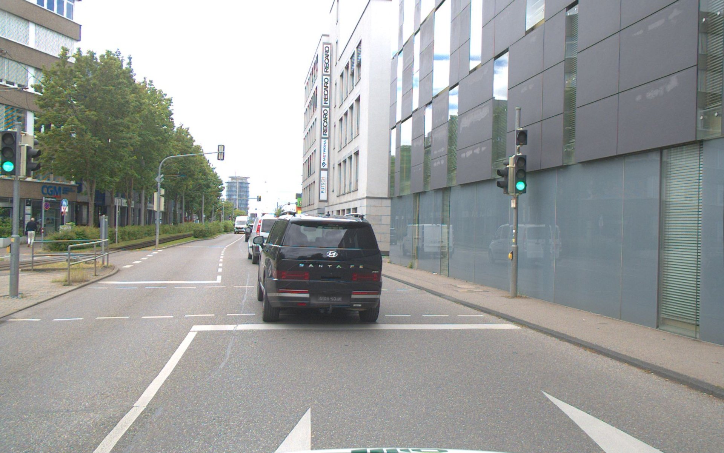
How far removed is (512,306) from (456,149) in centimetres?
875

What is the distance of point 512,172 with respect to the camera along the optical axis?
14374 millimetres

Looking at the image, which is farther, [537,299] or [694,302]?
[537,299]

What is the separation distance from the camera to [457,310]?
12265 mm

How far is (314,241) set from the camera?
8.85 metres

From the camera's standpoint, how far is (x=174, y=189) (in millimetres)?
79182

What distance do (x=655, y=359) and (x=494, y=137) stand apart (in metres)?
10.1

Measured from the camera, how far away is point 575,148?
40.3ft

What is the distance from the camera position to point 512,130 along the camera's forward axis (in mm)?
15646

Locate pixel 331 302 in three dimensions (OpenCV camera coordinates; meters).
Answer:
(-0.42, 1.02, 8.60)

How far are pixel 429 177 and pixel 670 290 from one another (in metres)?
14.3

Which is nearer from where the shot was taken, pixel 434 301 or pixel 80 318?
pixel 80 318

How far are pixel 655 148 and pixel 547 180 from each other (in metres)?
4.03

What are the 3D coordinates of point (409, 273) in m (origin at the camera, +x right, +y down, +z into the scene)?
(1.80, 1.66, 22.88)

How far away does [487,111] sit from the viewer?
57.2ft

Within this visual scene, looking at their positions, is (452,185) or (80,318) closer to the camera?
(80,318)

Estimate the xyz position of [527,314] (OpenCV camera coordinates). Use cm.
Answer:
(309, 157, 1134)

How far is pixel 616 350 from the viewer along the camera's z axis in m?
7.90

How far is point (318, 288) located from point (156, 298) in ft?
20.0

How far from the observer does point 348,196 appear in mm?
43452

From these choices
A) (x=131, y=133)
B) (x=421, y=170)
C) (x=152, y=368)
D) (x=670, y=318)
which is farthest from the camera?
(x=131, y=133)

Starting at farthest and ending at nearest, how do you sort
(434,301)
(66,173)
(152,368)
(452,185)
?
(66,173) > (452,185) > (434,301) > (152,368)

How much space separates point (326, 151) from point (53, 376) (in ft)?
160
